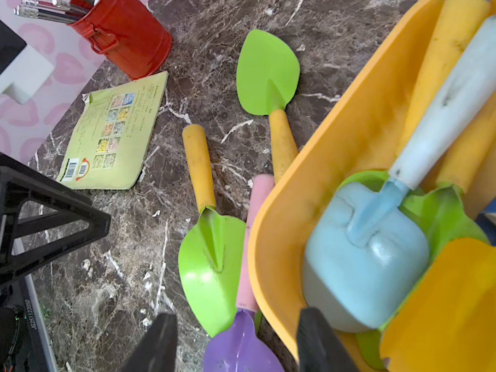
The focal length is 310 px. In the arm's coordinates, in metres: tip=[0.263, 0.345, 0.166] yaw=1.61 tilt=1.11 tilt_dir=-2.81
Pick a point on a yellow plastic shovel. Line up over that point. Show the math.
Yellow plastic shovel: pixel (466, 347)
Spot straight below the gripper: (346, 350)
Gap right in the image ~ 0.065 m
Gap up in the image ~ -0.001 m
Image right, in the arm's axes = (cos(yaw), sin(yaw)) = (cos(1.61), sin(1.61)) = (-0.039, 0.999)
Image up, in the arm's axes = (-sin(yaw), cos(yaw)) = (-0.999, -0.039)
Move = gap right * image right + gap up * image up = 0.065 * (-0.039, 0.999) + (-0.001) * (-0.999, -0.039) = (-0.002, 0.065) m
Goal = tip + move = (0.263, 0.345) + (-0.002, 0.065) = (0.261, 0.410) m
Length of the move = sqrt((-0.002)**2 + 0.065**2) = 0.065 m
Lined up before the move (within 0.02 m)? 0.065 >= 0.02, so no
